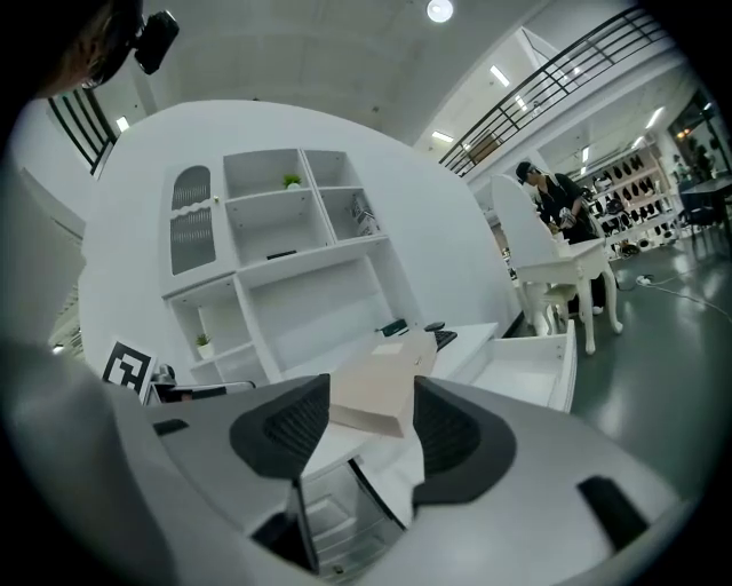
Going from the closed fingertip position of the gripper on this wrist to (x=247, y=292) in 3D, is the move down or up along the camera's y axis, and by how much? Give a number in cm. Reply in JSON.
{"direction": "up", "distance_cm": 5.5}

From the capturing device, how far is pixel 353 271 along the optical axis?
102.4 cm

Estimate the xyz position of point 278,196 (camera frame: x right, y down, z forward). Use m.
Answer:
(-0.413, -0.434, 0.664)

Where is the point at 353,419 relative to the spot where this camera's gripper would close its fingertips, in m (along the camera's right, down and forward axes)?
(-0.025, 0.192, 0.183)

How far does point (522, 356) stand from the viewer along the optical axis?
1.414 feet

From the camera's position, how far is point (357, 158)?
111.0cm

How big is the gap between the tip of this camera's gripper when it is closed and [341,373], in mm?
379

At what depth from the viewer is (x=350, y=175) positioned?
0.90 metres

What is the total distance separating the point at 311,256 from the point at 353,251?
0.24m

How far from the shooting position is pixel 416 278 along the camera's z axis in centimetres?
91.9

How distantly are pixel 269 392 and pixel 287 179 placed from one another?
916mm

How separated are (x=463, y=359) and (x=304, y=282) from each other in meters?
0.80

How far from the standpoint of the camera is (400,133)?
11.936ft

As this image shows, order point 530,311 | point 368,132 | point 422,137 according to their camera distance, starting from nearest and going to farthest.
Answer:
point 368,132, point 530,311, point 422,137

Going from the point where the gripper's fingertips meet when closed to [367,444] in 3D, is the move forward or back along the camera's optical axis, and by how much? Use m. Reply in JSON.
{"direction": "forward", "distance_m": 0.153}

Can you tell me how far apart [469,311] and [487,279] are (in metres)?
0.57

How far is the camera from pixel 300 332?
0.83 m

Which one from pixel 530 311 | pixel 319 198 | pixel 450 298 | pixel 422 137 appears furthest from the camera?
pixel 422 137

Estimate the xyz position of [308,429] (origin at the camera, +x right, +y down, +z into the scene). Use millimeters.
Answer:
(-32, 70, 72)

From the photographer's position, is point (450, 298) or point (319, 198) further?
point (450, 298)

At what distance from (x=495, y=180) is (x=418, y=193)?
0.78 metres

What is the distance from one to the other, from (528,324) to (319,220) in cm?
249.9

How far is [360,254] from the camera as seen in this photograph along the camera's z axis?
0.98m

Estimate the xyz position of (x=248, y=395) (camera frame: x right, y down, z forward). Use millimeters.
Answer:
(-54, 46, 61)

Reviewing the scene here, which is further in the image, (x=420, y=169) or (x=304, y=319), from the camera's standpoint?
(x=420, y=169)

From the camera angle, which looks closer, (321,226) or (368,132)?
(321,226)

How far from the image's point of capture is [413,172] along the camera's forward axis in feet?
4.49
